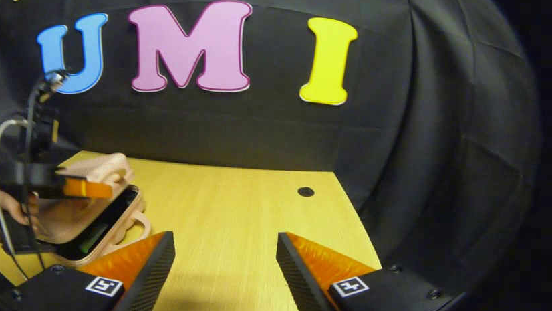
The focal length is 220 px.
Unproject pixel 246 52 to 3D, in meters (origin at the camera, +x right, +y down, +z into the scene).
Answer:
(-0.066, -0.315, 0.517)

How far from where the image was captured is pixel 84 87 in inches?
17.80

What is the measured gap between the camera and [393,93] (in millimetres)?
654

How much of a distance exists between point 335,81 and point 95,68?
2.446 feet

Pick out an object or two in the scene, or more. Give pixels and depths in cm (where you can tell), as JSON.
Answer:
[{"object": "pink suitcase", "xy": [97, 166]}, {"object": "yellow wooden table", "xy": [228, 217], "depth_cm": 53.4}, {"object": "green skin care tube", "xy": [88, 244], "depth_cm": 29.3}]

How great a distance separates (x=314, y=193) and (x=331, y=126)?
0.245 m

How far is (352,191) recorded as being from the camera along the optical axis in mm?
861

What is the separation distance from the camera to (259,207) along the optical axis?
1.920ft

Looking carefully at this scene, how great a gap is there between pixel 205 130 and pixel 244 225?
0.350m

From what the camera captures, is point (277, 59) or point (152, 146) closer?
point (277, 59)

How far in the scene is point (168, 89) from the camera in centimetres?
53.6

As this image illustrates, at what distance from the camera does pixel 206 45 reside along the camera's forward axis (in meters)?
0.483

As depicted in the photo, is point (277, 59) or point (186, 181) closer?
point (277, 59)

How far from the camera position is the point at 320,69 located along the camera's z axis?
576mm

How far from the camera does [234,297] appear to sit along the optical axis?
1.058 ft

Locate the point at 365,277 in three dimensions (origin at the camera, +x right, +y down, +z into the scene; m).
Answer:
(0.047, 0.064, 0.080)

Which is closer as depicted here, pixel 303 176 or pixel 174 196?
pixel 174 196

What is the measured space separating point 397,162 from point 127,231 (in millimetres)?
901
